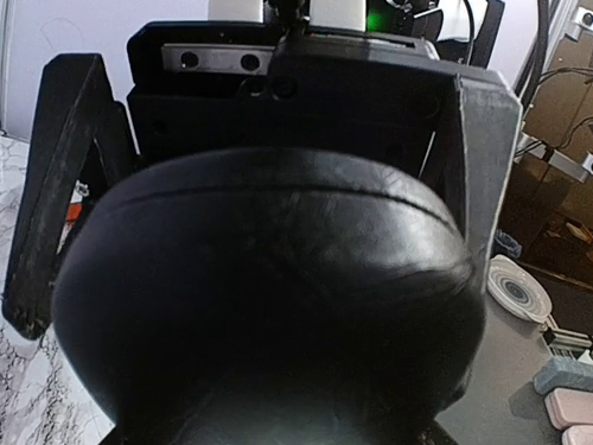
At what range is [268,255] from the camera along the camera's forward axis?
4.8 centimetres

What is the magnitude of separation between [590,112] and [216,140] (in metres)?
3.10

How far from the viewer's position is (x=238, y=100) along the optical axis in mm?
116

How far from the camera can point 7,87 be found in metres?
0.67

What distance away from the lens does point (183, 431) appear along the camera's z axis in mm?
60

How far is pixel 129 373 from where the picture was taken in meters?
0.05

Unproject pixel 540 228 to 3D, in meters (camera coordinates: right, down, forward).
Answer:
(1.969, 0.056, 2.837)

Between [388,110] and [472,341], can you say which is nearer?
[472,341]

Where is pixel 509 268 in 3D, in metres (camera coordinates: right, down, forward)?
(0.499, 0.109, 0.848)

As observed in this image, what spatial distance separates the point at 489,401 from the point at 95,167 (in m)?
0.59

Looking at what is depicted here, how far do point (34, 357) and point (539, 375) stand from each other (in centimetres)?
71.8

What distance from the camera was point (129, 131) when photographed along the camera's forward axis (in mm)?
128

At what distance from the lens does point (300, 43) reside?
107 mm

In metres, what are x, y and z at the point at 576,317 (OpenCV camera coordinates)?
(2.101, 0.711, 2.447)

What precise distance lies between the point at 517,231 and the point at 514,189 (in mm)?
390

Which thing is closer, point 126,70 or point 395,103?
point 395,103

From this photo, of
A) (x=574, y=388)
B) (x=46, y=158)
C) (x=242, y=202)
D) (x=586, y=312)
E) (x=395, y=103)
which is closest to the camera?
(x=242, y=202)

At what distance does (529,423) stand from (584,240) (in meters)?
3.22

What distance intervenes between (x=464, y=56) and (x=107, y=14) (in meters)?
0.61

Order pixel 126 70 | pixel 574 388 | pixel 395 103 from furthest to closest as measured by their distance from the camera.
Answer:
1. pixel 126 70
2. pixel 574 388
3. pixel 395 103

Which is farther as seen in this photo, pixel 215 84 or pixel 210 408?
pixel 215 84

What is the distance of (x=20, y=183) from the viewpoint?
0.56 meters

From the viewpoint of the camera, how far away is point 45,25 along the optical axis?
0.61 meters
